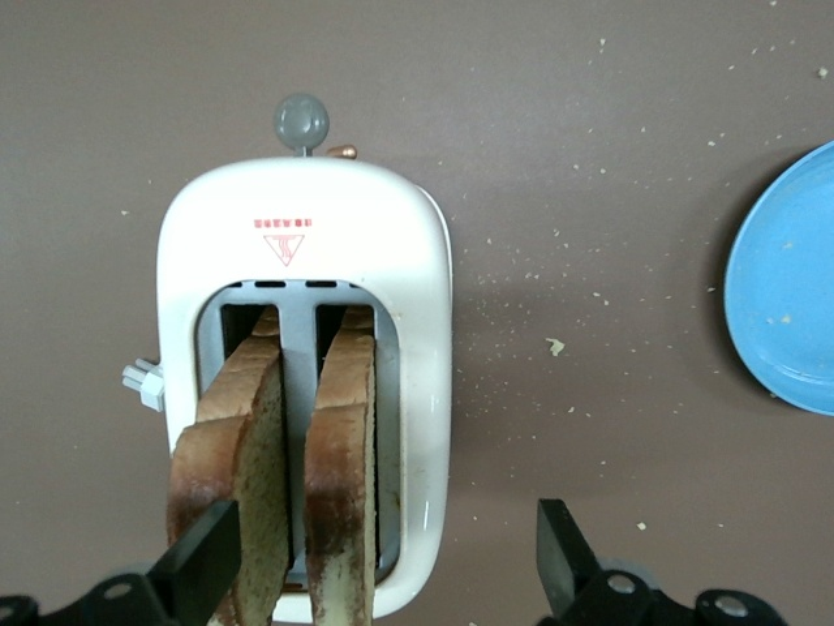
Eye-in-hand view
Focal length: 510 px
How far forward along the approach axis does the bare blue plate seen at 795,288 sit relative to the gripper's fingertips? Answer in centimetres.
Answer:
Approximately 20.0 centimetres
How far forward along the approach axis does the white toaster seen at 391,222 sit relative to the gripper's fingertips? Answer in centimetres.
Answer:
Approximately 4.8 centimetres
What lateral offset separates the bare blue plate seen at 795,288 from the gripper's fingertips? Answer in centimetres.
Answer:
Right by 27.7 centimetres
I'd like to know the vertical offset, gripper frame, from my fingers' line to the bare blue plate seen at 795,288. Answer in centimetres.
Answer:
Up by 6.6 centimetres
